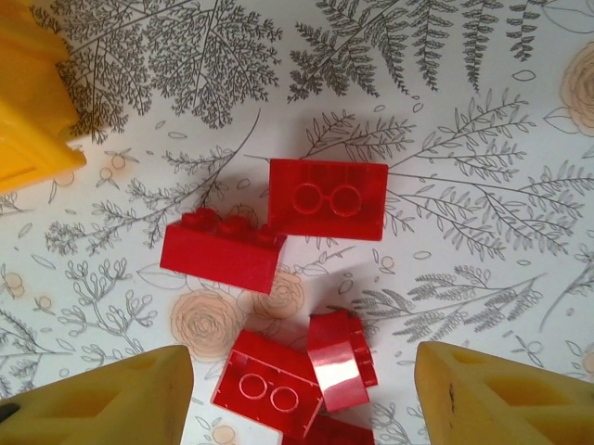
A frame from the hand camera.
What would you say the width of the red lego located at [320, 198] is?
Approximately 3.0 cm

What does the red lego located at [320, 198] measure lengthwise?
Approximately 4.7 cm

